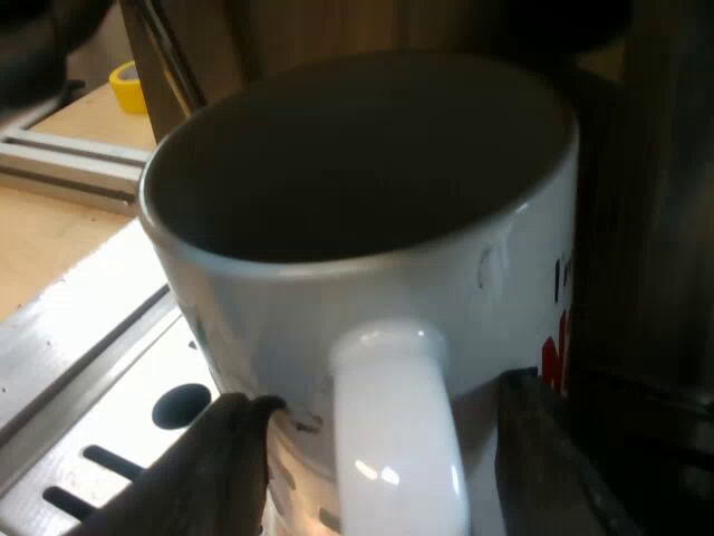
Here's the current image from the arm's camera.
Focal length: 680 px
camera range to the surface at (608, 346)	7.6 inches
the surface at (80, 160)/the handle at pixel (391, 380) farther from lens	The surface at (80, 160)
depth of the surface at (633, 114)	5.8 inches
